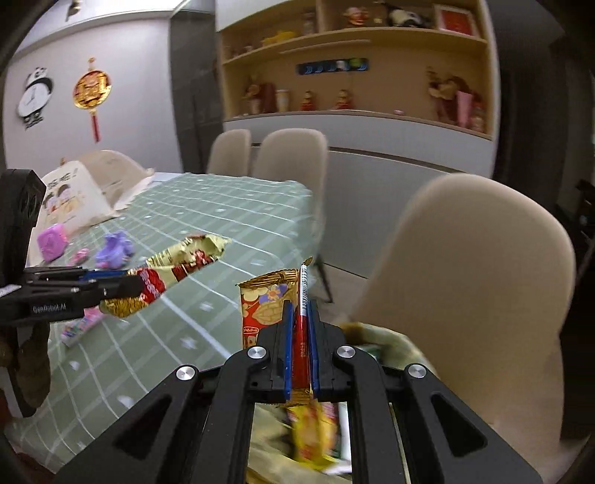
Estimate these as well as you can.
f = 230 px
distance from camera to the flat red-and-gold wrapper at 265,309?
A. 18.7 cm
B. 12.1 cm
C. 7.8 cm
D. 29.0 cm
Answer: B
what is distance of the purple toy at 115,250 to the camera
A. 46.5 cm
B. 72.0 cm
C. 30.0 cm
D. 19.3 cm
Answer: C
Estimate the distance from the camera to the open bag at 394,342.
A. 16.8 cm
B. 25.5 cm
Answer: B
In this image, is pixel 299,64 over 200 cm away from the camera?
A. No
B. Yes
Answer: A
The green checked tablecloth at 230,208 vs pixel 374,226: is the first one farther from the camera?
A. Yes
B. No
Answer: B
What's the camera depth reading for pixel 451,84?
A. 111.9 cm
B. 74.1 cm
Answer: B
